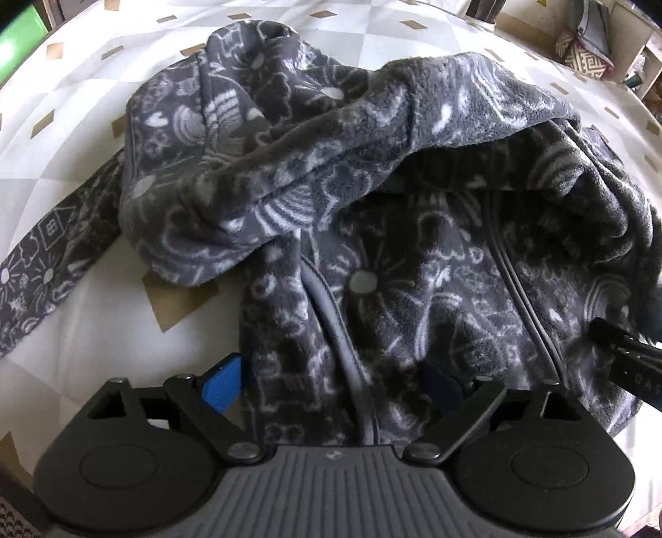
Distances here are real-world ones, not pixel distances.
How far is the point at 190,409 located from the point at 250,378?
66 mm

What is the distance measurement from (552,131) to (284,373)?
7.48 inches

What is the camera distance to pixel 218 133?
151mm

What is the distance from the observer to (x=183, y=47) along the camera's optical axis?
33.3cm

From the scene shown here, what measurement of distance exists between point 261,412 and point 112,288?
140 millimetres

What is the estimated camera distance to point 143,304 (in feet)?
0.563

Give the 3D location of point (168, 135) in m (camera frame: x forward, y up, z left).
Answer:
(0.147, 0.089, 0.097)

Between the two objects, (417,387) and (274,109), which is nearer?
(417,387)

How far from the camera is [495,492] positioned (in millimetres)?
43

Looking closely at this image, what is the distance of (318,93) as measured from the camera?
174mm

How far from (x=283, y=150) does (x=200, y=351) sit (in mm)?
117

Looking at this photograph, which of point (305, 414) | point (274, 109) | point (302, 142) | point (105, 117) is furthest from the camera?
point (105, 117)

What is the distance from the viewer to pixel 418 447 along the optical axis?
0.200 ft

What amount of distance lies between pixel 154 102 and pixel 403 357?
0.209 meters

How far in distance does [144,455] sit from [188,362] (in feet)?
0.378

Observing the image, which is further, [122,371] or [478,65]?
[122,371]

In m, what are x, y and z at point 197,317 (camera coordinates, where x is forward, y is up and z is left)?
(0.169, -0.017, 0.080)

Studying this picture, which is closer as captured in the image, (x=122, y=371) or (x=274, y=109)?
(x=122, y=371)

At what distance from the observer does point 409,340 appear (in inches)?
5.83

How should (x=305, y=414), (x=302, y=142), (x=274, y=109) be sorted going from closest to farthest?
(x=302, y=142) → (x=305, y=414) → (x=274, y=109)

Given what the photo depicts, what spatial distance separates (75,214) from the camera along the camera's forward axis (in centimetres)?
20.3

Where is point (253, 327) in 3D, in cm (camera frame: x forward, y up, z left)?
(14.3, -1.9, 3.8)

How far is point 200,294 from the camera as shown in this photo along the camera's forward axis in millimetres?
175
